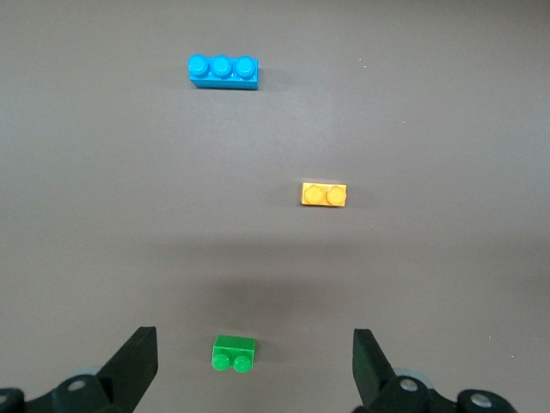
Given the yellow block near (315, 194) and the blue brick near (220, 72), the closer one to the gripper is the yellow block.
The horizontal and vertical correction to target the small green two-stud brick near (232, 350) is 2.3 inches to the left and 7.0 inches down.
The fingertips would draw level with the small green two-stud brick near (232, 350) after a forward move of 12.7 inches.
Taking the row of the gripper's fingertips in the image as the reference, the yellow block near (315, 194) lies above it.
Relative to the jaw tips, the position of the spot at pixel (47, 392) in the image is lower.
